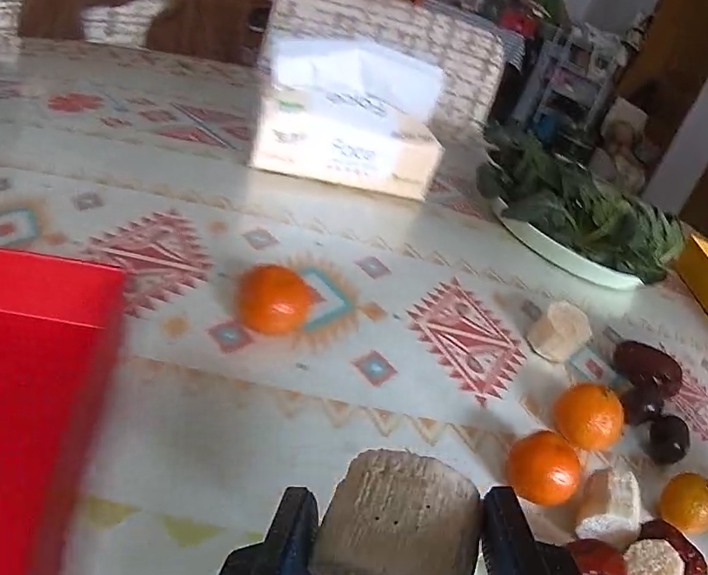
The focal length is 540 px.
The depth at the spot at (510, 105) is 3943 millimeters.
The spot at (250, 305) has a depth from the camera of 240 millimeters.
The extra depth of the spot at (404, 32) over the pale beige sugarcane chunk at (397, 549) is 741 millimeters.
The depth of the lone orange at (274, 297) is 240 millimeters.
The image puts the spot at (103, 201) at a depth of 308 millimeters.
